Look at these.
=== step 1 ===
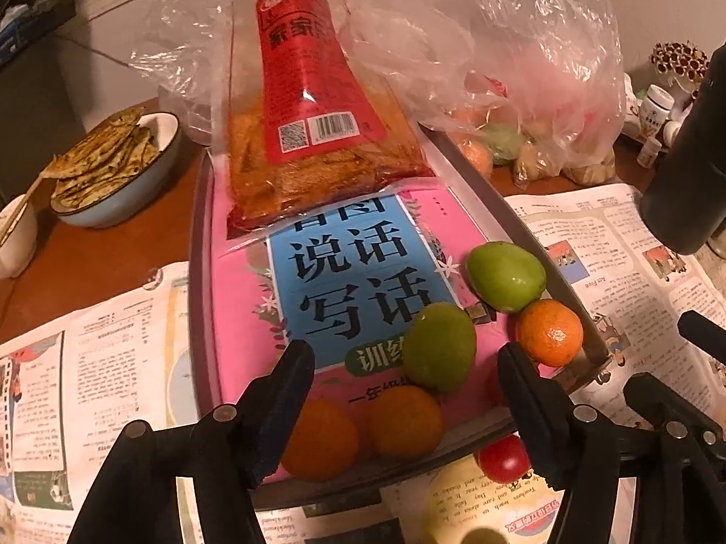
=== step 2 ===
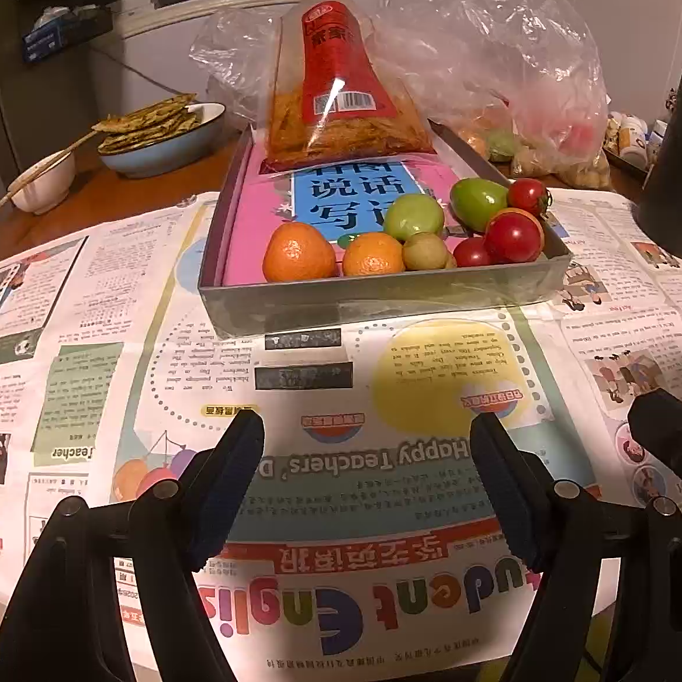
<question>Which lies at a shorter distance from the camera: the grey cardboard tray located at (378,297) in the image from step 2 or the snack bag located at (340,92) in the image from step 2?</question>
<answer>the grey cardboard tray</answer>
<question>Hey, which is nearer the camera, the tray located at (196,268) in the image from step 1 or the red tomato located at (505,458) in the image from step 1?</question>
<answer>the red tomato</answer>
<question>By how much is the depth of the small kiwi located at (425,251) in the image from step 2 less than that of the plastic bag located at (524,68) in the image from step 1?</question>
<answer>4.9 centimeters</answer>
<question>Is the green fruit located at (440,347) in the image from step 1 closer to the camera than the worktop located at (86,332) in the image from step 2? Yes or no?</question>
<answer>yes</answer>
